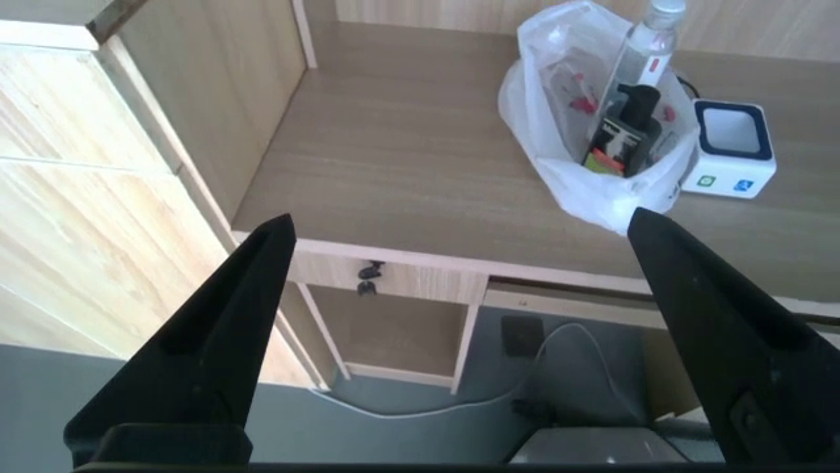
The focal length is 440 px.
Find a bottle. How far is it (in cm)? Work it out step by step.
Location: (628, 130)
Opposite edges: (602, 118), (652, 144)
Size in pixels = √((652 - 602)² + (144 - 118)²) = 56 px
Physical size ≈ 5.9 cm
Distance = focal length × physical size / size in pixels = 440 × 5.9 / 56 = 46.4 cm
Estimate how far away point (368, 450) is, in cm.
98.7
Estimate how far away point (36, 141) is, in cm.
38.9
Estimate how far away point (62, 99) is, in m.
0.342
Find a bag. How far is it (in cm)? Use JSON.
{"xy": [570, 37], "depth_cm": 60.1}
